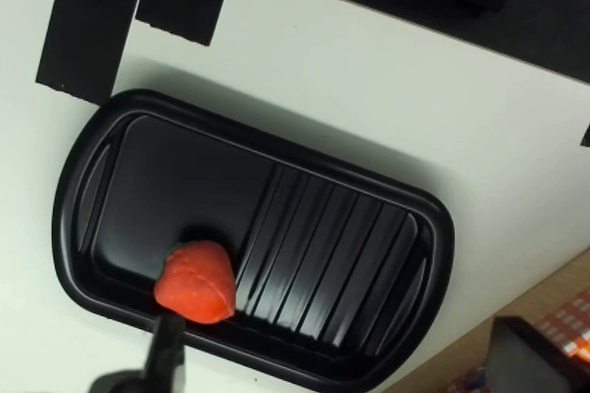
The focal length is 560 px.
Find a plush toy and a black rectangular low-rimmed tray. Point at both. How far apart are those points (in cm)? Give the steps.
Plush toy: pixel (197, 283), depth ≈ 35.1 cm
Black rectangular low-rimmed tray: pixel (176, 179), depth ≈ 38.1 cm
Difference in the image plane ≈ 7.1 cm
Depth difference = 38.1 − 35.1 = 3.0 cm
Straight-line distance = √(difference in the image plane² + depth difference²) = √(7.1² + 3.0²) = 7.7 cm
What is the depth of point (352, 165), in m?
0.342
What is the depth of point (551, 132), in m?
0.356
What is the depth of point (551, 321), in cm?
32.6
